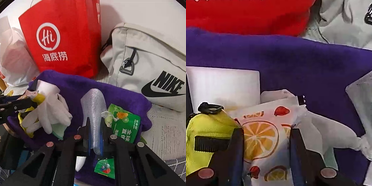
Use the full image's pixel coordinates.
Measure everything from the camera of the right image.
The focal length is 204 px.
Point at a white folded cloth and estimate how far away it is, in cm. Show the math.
Location: (223, 85)
Endpoints: (189, 89), (260, 90)
Span in pixels = √((260 - 189)² + (90 - 89)²) = 71 px
True span ≈ 6.4 cm
Distance from the camera = focal length × true span / span in pixels = 204 × 6.4 / 71 = 18.4 cm
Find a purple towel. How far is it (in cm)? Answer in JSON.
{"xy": [269, 55], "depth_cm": 23.0}
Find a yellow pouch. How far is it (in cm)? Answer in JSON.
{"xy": [206, 138], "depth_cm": 13.3}
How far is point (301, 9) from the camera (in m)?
0.220
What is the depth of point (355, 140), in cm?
17.7
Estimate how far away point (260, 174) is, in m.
0.111
